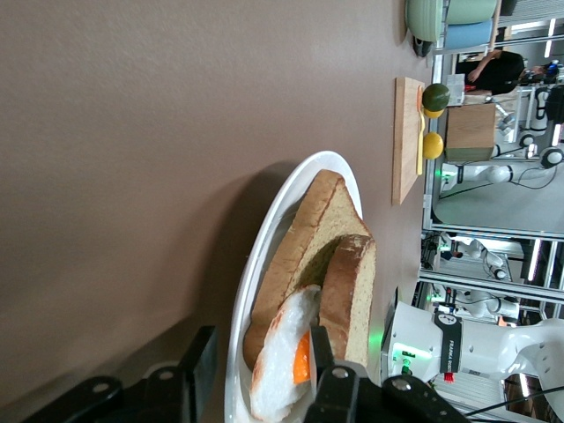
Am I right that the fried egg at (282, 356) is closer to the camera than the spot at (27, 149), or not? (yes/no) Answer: no
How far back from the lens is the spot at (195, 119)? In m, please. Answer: ~0.160 meters
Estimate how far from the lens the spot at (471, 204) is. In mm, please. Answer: ~2292 millimeters
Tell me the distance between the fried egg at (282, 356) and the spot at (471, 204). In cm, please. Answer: ~245.0 centimeters
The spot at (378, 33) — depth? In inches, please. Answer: ~18.5 inches
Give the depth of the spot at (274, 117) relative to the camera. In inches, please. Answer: ~8.9 inches
